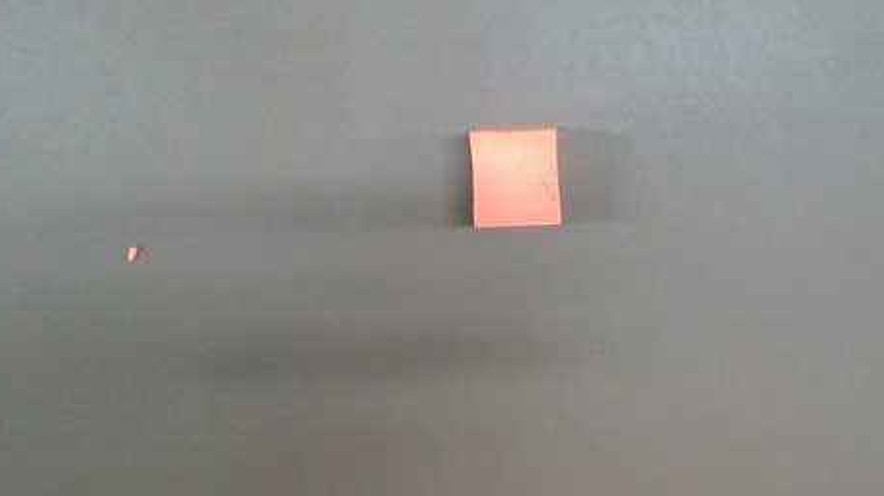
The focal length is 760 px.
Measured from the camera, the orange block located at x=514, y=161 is 505 millimeters away.
